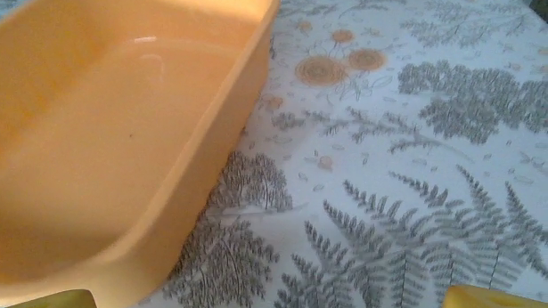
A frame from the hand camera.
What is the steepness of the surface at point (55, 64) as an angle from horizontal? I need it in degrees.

84

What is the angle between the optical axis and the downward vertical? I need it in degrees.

41

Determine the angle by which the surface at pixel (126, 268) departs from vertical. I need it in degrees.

10

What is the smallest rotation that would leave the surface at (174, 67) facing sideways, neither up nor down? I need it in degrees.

87

